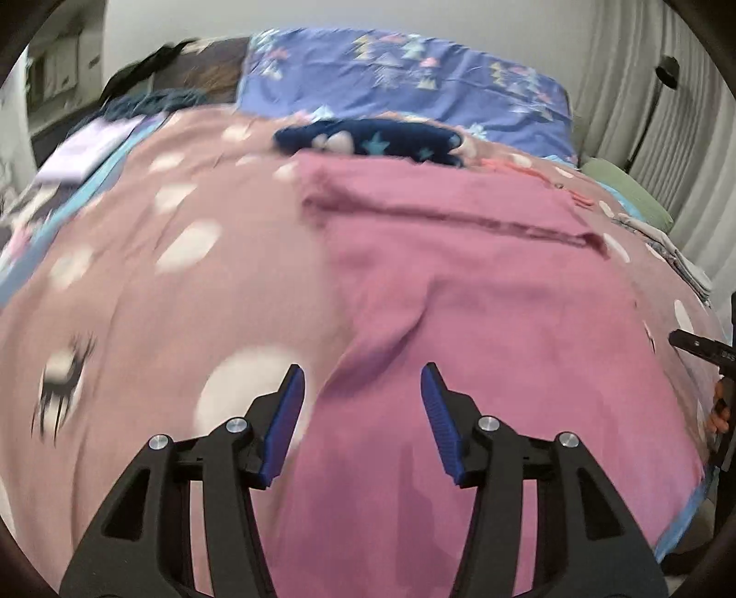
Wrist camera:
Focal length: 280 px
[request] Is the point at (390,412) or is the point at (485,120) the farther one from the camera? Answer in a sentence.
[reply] The point at (485,120) is farther.
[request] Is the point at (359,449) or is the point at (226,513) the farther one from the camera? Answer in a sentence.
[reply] I'd go with the point at (359,449).
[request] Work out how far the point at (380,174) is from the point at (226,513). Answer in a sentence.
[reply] I get 14.2 in.
